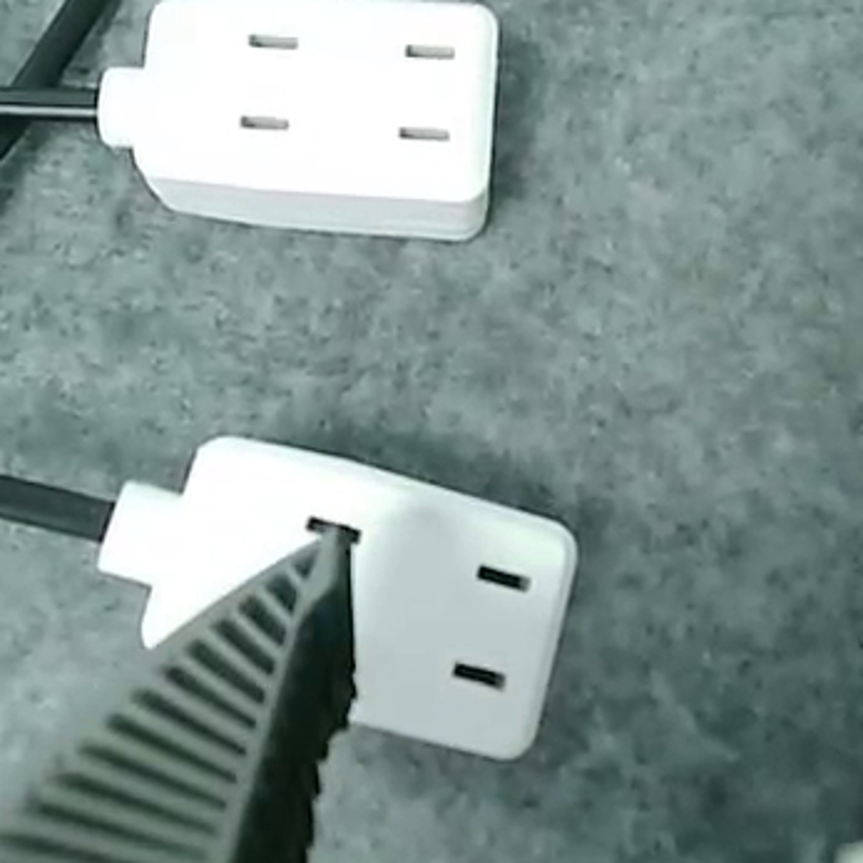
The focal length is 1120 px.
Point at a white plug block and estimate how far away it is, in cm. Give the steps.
Pixel: (289, 110)
Edge pixels: (100, 98), (494, 124)
Size in pixels = sqrt((494 - 100)^2 + (124 - 98)^2) = 395 px
Physical size: about 5.6 cm
Depth = focal length * physical size / size in pixels = 1120 * 5.6 / 395 = 15.9 cm
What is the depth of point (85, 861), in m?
0.079
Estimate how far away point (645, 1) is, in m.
0.178
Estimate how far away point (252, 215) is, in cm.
16.5
